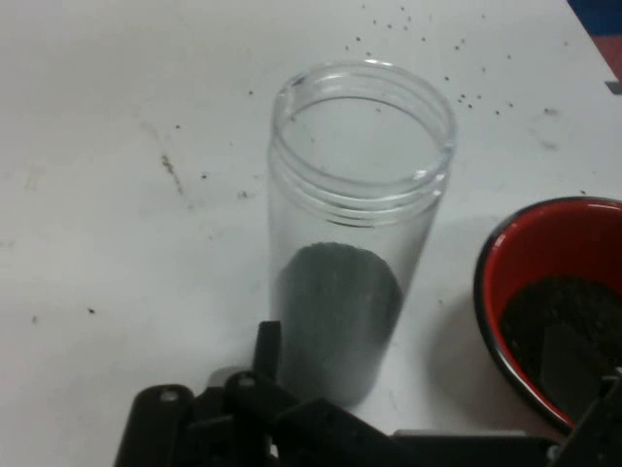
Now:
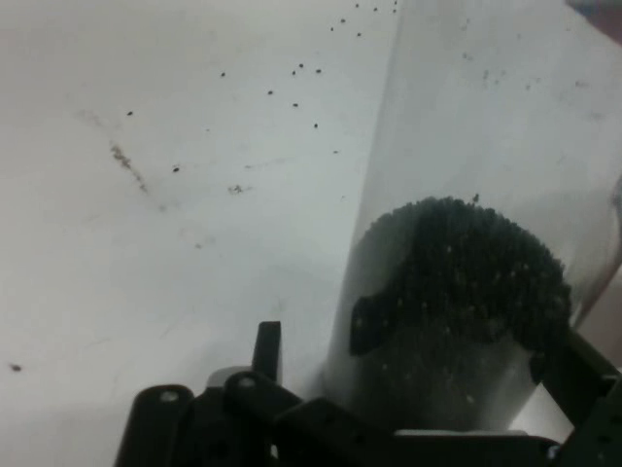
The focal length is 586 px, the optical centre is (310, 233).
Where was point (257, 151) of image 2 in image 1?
[264, 164]
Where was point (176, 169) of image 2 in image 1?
[204, 176]
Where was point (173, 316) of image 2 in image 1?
[187, 287]
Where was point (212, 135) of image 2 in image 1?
[233, 148]
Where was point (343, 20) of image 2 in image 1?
[358, 39]
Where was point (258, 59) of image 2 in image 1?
[280, 78]
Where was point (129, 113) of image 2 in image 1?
[177, 126]
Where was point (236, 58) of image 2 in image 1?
[263, 77]
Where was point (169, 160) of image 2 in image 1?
[200, 168]
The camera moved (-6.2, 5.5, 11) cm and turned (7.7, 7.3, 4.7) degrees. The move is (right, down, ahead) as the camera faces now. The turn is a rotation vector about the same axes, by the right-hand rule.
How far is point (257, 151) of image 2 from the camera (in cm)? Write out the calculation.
Same point in image 1: (264, 164)
Lens distortion: small
Corrected for the turn = (264, 164) rotated by (-7.7, -7.3, -4.7) degrees = (186, 250)
Parallax in y = 250 - 151 = 99 px
Pixels from centre = 250 - 233 = 17 px
Depth = (focal length * move down - pixels from centre * move ahead) / parallax = (586 * 5.5 - 17 * 11) / 99 = (3223 - 187) / 99 = 3036 / 99 = 30.7 cm
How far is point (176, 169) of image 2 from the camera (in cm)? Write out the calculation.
Same point in image 1: (204, 176)
Lens distortion: small
Corrected for the turn = (204, 176) rotated by (-7.7, -7.3, -4.7) degrees = (124, 267)
Parallax in y = 267 - 169 = 98 px
Pixels from centre = 267 - 233 = 34 px
Depth = (focal length * move down - pixels from centre * move ahead) / parallax = (586 * 5.5 - 34 * 11) / 98 = (3223 - 374) / 98 = 2849 / 98 = 29.1 cm
